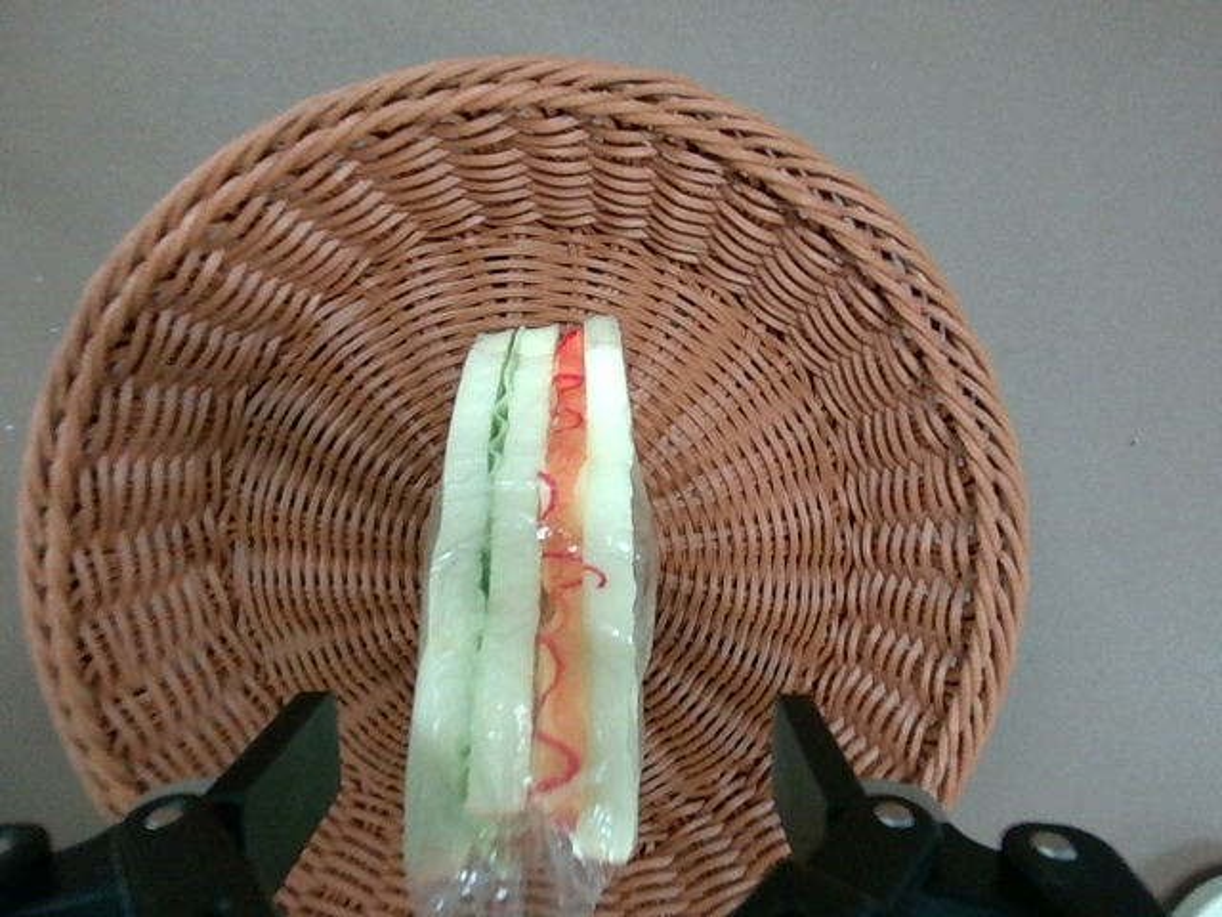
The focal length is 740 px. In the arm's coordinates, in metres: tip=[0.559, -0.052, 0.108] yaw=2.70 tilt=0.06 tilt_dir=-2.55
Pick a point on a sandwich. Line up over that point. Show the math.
Sandwich: at (535, 612)
Where the gripper would land: (561, 705)
Error right in the picture ≈ -0.006 m
Error up in the picture ≈ 0.019 m
Picture right, in the arm's axes = (cos(yaw), sin(yaw)) = (cos(2.70), sin(2.70)) = (-0.904, 0.427)
Picture up, in the arm's axes = (-sin(yaw), cos(yaw)) = (-0.427, -0.904)
Move = error right · picture right + error up · picture up = -0.006 · (-0.904, 0.427) + 0.019 · (-0.427, -0.904) = (-0.003, -0.020) m
Target = tip + move = (0.559, -0.052) + (-0.003, -0.020) = (0.556, -0.072) m
Distance to move = √((-0.003)² + (-0.020)²) = 0.02022 m
Lined up before moving (within 0.02 m)? 0.02022 ≥ 0.02, so no
